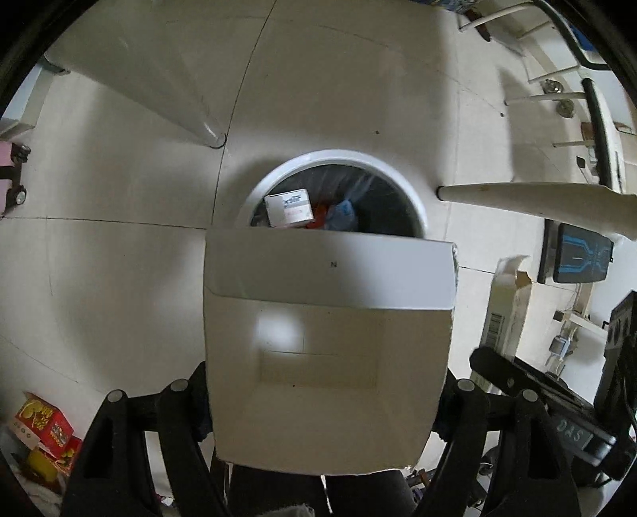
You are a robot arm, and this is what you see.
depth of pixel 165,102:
7 in
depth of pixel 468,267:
26 in
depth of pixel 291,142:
19 in
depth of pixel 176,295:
20 in
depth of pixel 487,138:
22 in
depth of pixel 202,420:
3 in
